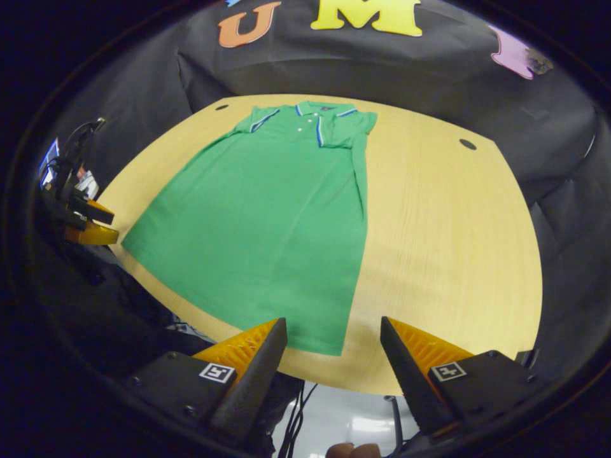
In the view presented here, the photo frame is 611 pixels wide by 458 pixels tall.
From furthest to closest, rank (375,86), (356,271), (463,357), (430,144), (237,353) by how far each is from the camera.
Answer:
(375,86) > (430,144) > (356,271) > (237,353) > (463,357)

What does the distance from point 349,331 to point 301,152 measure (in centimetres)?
33.6

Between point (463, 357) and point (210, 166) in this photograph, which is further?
point (210, 166)

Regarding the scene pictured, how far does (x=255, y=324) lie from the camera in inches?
7.82

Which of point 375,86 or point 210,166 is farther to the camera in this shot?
point 375,86

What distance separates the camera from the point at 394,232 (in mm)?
242

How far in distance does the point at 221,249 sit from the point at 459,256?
0.314 m

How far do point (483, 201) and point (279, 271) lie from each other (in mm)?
360

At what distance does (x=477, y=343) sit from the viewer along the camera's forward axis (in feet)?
0.452

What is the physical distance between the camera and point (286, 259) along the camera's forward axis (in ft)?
0.783

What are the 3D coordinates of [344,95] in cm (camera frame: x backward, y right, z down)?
(-56.5, 11.7, -53.3)

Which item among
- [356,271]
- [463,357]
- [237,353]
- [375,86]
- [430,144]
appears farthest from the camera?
[375,86]

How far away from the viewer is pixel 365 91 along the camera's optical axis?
1.690 feet

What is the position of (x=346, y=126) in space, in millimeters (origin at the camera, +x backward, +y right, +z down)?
(-412, 87, -271)

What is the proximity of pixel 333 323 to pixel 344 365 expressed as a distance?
0.055 meters

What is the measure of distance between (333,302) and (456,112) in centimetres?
71.3

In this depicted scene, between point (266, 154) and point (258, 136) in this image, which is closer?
point (266, 154)

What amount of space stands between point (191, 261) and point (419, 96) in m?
0.756

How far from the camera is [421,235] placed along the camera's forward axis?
0.769ft

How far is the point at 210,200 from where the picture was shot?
0.313 meters

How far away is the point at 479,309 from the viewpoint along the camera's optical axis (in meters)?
0.163

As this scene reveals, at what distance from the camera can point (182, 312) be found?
0.700 ft

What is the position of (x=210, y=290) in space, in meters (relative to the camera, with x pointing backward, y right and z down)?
(-0.225, -0.121, 0.084)
